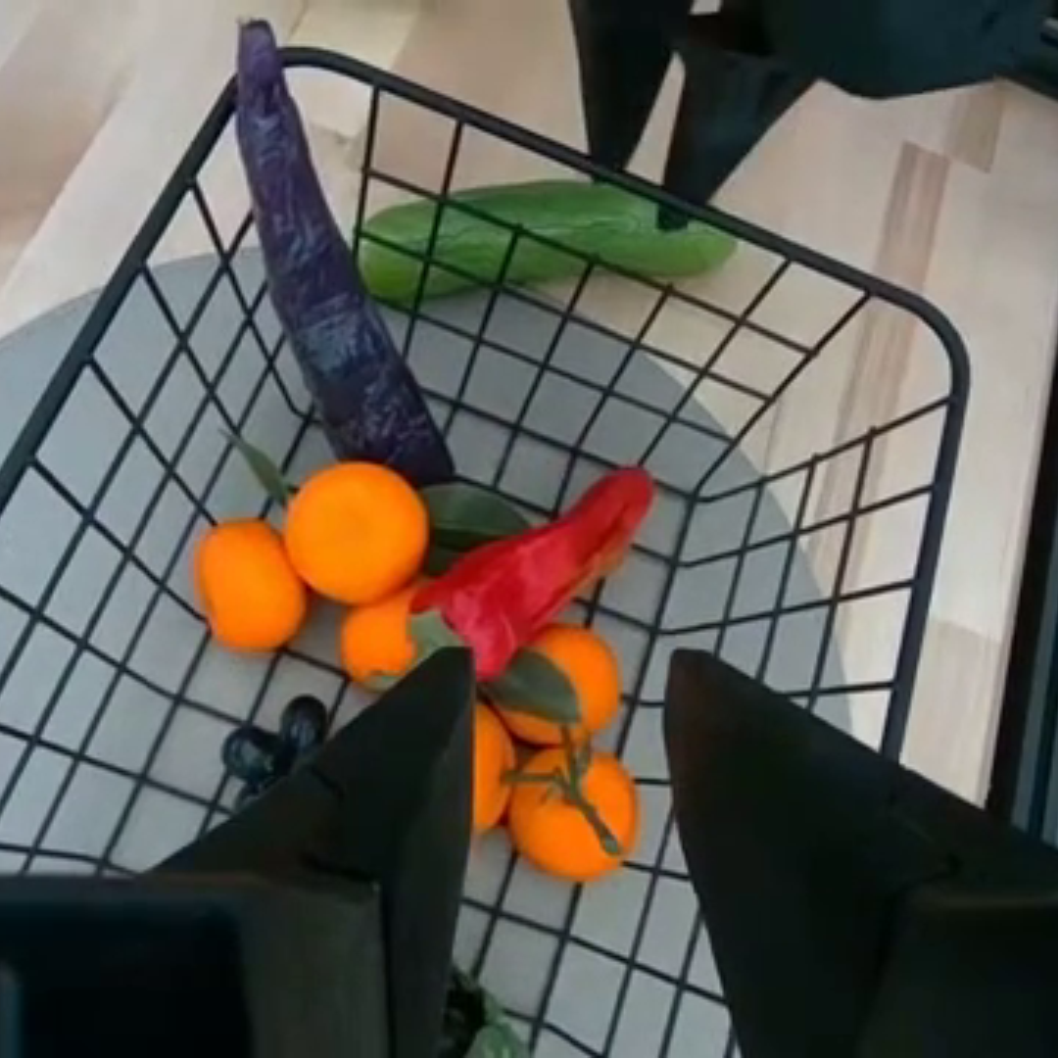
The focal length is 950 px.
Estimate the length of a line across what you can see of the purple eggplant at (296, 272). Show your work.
Physical span ≈ 2.6 cm
Edges: (268, 284), (347, 251)
Span in the image = √((347 - 268)² + (284 - 251)²) = 86 px
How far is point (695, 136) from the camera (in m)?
0.291
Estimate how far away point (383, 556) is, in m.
0.305
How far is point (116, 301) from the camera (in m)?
0.236
